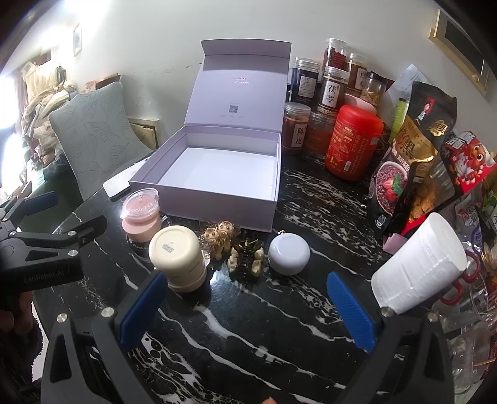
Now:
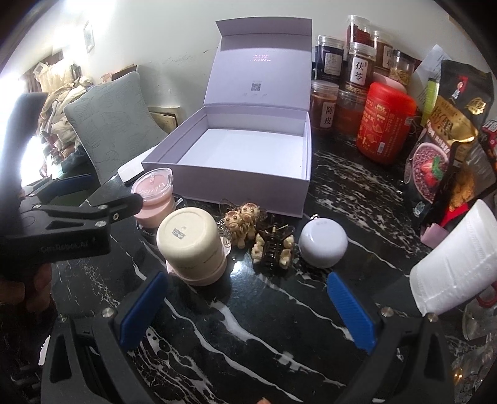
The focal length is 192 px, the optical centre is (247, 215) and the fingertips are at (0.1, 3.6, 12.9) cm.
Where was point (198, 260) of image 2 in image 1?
[185, 270]
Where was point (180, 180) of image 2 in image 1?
[163, 199]
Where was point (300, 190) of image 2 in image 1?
[269, 209]
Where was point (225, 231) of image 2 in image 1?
[205, 245]
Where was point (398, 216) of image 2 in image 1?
[361, 228]
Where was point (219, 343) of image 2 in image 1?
[204, 340]
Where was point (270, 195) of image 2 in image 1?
[242, 214]
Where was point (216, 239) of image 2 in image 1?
[199, 252]
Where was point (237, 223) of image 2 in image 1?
[215, 238]
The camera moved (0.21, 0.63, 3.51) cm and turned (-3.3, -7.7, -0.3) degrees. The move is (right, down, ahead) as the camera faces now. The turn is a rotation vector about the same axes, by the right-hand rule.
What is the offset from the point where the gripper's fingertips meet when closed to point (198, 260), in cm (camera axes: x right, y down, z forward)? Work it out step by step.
In image 1: (185, 270)
Lens distortion: too large to triangulate
Depth by eye ≈ 14.2 cm
Right of the camera ≈ -3.7 cm
Down from the camera ≈ 3.5 cm
From the fingertips = (right, down, depth) − fingertips = (-3.7, 3.5, 14.2) − (0.1, 3.6, 12.9) = (-3.8, -0.1, 1.3) cm
Is that point where the fingertips would close? maybe
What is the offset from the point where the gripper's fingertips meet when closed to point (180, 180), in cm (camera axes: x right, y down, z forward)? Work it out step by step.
In image 1: (163, 199)
Lens distortion: too large to triangulate
Depth by eye ≈ 23.7 cm
Right of the camera ≈ -8.6 cm
Down from the camera ≈ -4.5 cm
From the fingertips = (right, down, depth) − fingertips = (-8.6, -4.5, 23.7) − (0.1, 3.6, 12.9) = (-8.7, -8.1, 10.8) cm
Is that point where the fingertips would close? no
